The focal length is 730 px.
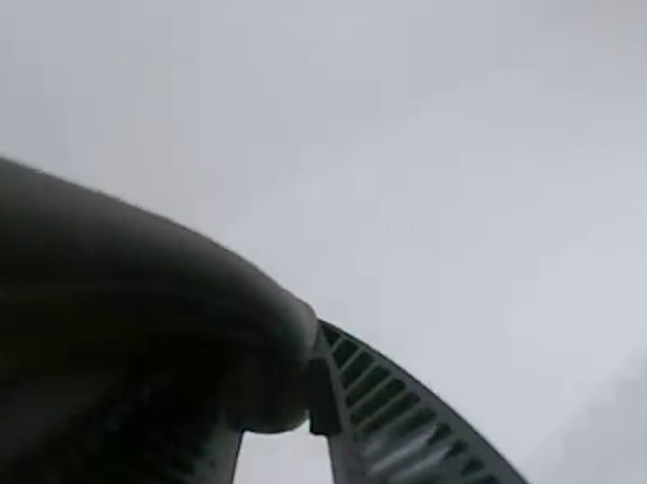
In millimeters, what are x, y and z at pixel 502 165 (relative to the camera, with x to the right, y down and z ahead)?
(145, -62, 586)

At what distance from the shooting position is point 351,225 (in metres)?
0.563

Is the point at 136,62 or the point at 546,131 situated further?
the point at 546,131

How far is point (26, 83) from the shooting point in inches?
16.46

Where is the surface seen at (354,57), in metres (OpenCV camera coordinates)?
(0.023, -0.138, 0.541)

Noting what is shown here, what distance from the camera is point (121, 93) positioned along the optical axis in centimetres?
45.5

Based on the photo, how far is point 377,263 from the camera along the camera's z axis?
546 mm

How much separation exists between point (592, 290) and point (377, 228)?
0.162m

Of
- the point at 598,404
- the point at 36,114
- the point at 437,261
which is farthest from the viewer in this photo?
the point at 437,261

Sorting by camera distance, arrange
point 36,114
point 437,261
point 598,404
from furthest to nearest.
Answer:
point 437,261 > point 598,404 > point 36,114

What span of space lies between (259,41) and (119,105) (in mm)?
102

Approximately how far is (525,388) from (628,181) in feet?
0.642

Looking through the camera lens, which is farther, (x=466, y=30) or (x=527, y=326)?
(x=466, y=30)

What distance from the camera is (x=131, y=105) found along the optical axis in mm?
464

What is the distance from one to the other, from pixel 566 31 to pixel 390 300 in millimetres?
322

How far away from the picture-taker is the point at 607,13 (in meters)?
0.671

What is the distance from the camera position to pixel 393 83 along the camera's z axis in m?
0.581

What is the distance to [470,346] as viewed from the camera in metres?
0.505

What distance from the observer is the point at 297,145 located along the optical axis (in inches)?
22.16

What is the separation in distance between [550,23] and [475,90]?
0.323 feet

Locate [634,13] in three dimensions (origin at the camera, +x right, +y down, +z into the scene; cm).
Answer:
(29.1, -21.3, 67.0)

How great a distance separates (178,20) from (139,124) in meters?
0.073
